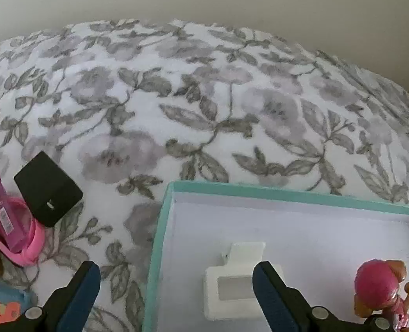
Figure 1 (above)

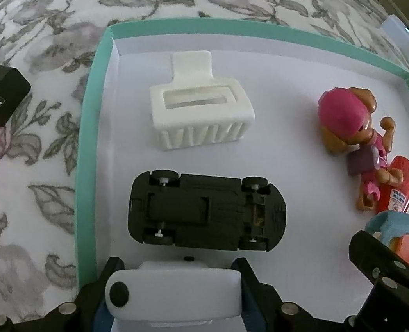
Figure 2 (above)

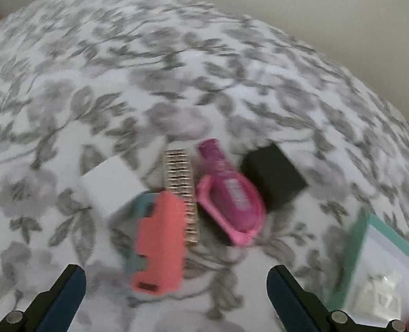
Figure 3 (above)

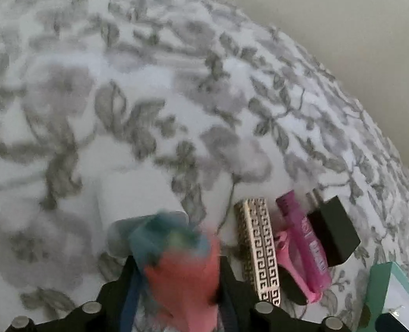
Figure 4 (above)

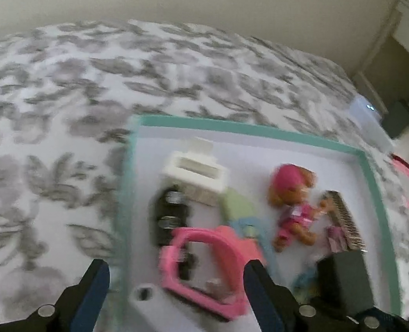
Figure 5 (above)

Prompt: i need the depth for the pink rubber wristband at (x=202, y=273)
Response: approximately 0.181 meters

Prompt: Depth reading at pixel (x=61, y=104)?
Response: approximately 0.254 meters

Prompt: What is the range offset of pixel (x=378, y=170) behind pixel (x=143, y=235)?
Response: approximately 0.129 meters

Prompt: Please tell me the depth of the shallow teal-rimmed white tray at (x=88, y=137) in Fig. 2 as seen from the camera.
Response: approximately 0.116 meters

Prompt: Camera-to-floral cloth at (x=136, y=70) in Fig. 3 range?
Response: approximately 0.275 meters

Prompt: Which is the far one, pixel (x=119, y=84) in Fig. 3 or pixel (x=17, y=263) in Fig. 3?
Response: pixel (x=119, y=84) in Fig. 3

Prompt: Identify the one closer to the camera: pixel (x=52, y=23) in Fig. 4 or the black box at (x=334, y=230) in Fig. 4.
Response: the black box at (x=334, y=230) in Fig. 4

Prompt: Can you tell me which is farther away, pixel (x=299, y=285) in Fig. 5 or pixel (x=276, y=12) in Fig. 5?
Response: pixel (x=276, y=12) in Fig. 5

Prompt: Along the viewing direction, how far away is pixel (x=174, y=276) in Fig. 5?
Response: approximately 0.131 meters

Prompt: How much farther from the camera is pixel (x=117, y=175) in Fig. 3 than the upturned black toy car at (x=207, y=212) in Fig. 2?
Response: 0.070 meters

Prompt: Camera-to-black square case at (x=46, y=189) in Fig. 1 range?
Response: approximately 0.153 meters

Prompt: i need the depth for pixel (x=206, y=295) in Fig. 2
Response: approximately 0.079 meters

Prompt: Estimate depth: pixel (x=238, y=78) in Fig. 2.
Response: approximately 0.163 meters

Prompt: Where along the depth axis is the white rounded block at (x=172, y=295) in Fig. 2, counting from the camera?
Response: approximately 0.076 meters

